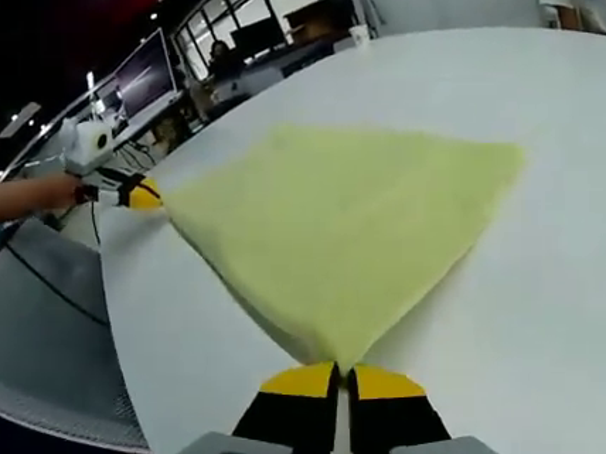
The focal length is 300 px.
<question>Measure the straight-line distance from the point at x=373, y=167 to the point at x=329, y=96. Report lengths in mm.</question>
<answer>339 mm</answer>
<question>Which one's nearer, the point at x=416, y=234 or the point at x=384, y=164?</question>
<answer>the point at x=416, y=234</answer>
<question>The point at x=465, y=405 and the point at x=416, y=234: distance in mm?</question>
<answer>107 mm</answer>
<question>What is the distance between the camera and the point at x=329, y=96 in mm?</question>
<answer>532 mm</answer>
<question>What's the distance to the point at x=290, y=95 from the camera position in mm?</question>
<answer>678 mm</answer>
<question>From this vantage point, how far off is the point at x=465, y=405 in mm?</question>
<answer>100 mm</answer>
<question>Determine the distance from the point at x=239, y=361 to the point at x=290, y=95. Report lengths in mm.</question>
<answer>647 mm</answer>
<question>Which is further into the scene, the point at x=373, y=167 or the point at x=239, y=361?</question>
<answer>the point at x=373, y=167</answer>
